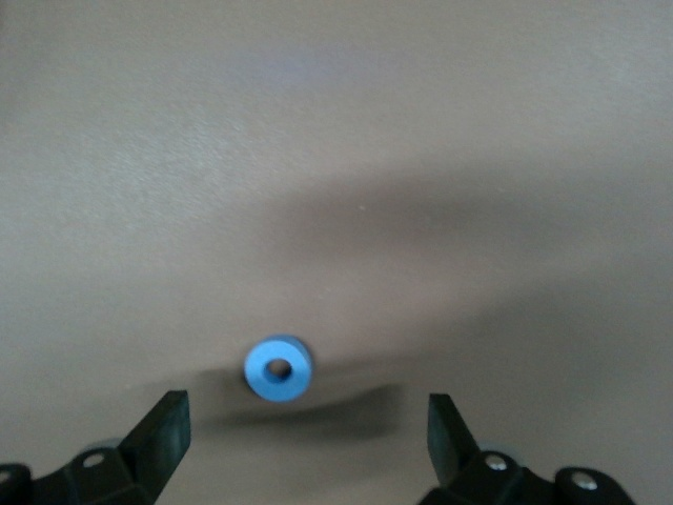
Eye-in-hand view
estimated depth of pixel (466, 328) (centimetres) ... 16
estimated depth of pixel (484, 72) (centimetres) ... 15
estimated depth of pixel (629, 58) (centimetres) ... 14
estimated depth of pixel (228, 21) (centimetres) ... 14
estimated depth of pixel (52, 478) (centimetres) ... 11
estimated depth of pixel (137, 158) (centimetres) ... 15
